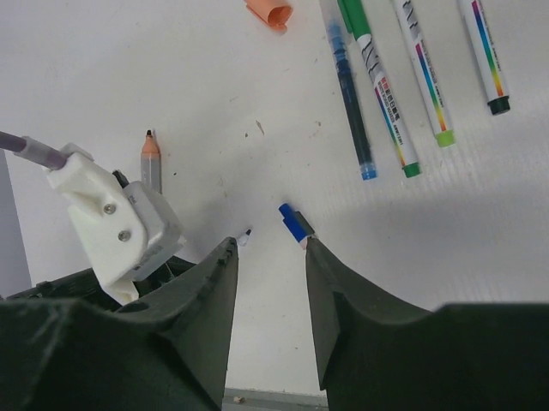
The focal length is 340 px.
<question>To slide the orange cap @ (275, 12) horizontally in the image until it touches the pen @ (364, 36), which way does the orange cap @ (275, 12) move, right or left?</question>
<answer>right</answer>
<question>Would a coin placed midway between the pen @ (364, 36) and the orange cap @ (275, 12) be on the left of the orange cap @ (275, 12) in the photo?</question>
<answer>no</answer>
